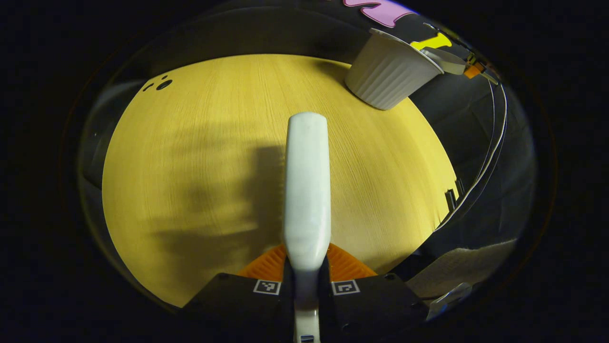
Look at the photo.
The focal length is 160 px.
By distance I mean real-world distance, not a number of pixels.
The direct distance between the point at (289, 187) and the point at (337, 270) works out to 0.078m.
Of the point at (359, 250) and the point at (337, 270), the lower depth value goes to the point at (337, 270).
As the crow flies, the point at (348, 211) to the point at (359, 250) is 0.078m.
The estimated distance from the point at (286, 112) to the point at (303, 128) is 0.151m.
Between the point at (286, 112) and the point at (289, 187), the one that comes first in depth is the point at (289, 187).
The point at (296, 118) is at a depth of 0.127m.
The camera is separated from the point at (348, 211) by 0.219m.
